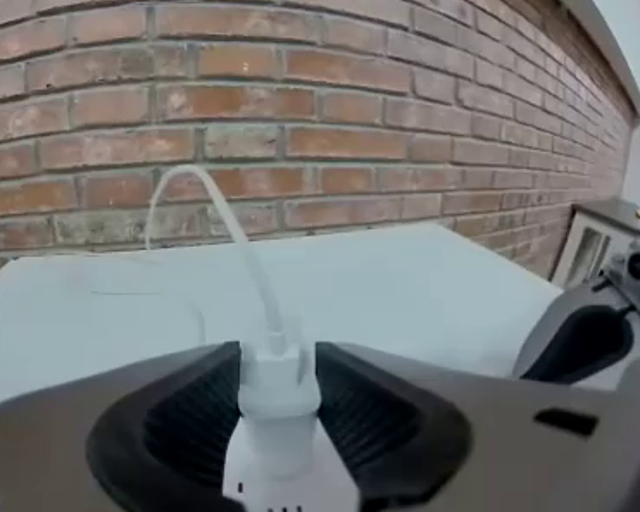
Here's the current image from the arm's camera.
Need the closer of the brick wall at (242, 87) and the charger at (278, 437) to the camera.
The charger.
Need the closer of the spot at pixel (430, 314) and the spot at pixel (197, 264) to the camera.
The spot at pixel (430, 314).
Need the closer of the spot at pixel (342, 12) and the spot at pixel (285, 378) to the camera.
The spot at pixel (285, 378).
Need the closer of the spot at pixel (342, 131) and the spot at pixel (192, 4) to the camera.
The spot at pixel (192, 4).
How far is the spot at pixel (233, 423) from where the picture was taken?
3.8 inches.
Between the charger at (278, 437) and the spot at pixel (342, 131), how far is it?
16.1 inches.
